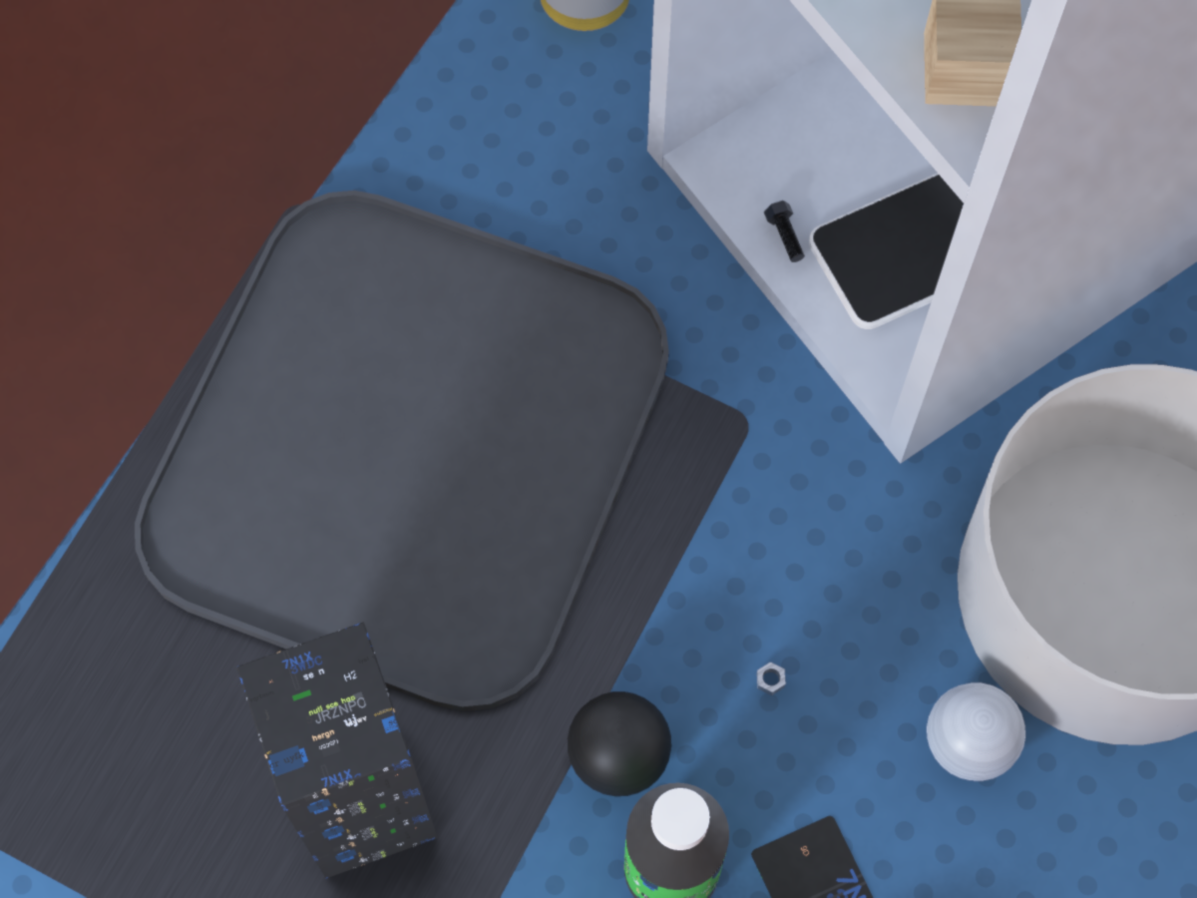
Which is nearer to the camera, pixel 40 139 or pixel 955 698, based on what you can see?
pixel 955 698

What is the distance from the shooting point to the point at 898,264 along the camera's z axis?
1.40m

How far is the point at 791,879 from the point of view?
4.203 ft

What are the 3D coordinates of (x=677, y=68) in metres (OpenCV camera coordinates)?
(0.048, -0.232, 1.344)

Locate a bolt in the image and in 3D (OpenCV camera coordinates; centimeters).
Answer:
(785, 228), at (11.9, -14.0, 140.6)

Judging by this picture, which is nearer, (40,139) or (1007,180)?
(1007,180)

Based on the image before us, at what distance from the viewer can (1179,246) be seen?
1365 mm

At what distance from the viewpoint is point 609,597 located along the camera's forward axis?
1344 mm

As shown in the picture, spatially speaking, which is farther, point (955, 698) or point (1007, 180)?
point (955, 698)

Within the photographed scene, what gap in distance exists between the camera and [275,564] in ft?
4.42

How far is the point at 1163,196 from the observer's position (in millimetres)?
1240

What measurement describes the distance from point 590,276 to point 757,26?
0.19 meters

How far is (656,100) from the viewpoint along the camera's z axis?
1.39 meters

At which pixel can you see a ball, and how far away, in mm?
[976,731], 1257 mm

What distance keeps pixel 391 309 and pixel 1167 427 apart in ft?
1.61

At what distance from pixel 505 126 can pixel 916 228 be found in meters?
0.28

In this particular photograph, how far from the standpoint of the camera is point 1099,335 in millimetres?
1409

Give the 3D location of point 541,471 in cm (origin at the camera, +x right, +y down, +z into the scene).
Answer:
(-3.6, 1.4, 137.1)

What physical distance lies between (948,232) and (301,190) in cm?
96.6
